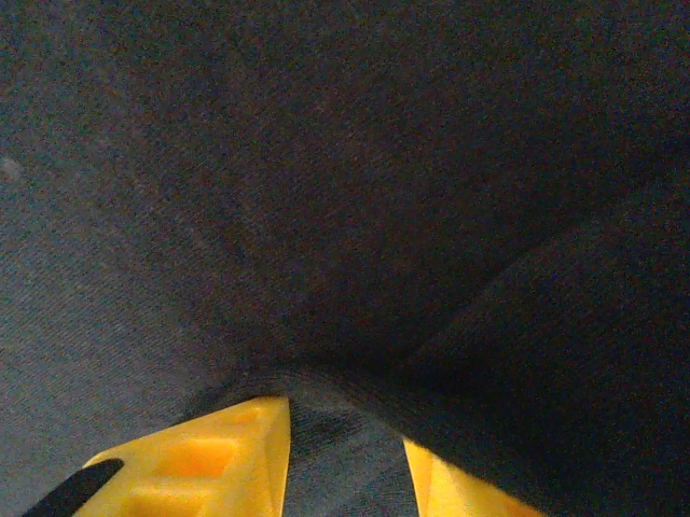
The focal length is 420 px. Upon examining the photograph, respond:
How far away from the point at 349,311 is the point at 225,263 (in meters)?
0.024

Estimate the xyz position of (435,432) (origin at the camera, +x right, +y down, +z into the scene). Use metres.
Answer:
(0.014, 0.030, 0.071)

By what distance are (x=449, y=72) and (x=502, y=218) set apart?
2.4cm

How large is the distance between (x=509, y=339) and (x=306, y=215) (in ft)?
0.138

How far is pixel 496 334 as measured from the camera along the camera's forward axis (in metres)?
0.075

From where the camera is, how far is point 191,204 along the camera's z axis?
66 mm

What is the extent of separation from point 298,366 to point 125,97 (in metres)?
0.054

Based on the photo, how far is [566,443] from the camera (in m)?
0.071

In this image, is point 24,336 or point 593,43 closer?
point 593,43

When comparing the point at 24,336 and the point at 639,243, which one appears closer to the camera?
the point at 639,243

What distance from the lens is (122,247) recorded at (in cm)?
7.2

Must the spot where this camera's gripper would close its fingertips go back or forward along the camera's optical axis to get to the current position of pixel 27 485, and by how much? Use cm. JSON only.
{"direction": "forward", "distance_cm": 2.5}

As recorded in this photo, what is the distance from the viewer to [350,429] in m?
0.087

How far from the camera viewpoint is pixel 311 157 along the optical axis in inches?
2.44

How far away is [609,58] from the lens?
0.053 m

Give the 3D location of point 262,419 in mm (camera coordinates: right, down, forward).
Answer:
(-16, 30, 77)

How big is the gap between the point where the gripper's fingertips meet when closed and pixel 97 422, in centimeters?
6.6

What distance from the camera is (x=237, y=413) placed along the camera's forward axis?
79 millimetres

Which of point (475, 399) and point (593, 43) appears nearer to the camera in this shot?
point (593, 43)

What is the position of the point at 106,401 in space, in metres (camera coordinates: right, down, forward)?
(-0.059, 0.035, 0.101)

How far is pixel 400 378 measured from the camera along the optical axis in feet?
0.260

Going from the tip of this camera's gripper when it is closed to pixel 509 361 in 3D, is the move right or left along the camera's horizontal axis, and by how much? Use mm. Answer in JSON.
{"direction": "right", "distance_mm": 28}

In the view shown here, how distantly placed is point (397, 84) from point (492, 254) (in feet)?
0.104

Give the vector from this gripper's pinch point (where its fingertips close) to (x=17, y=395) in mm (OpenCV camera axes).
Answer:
(-83, 0, 11)
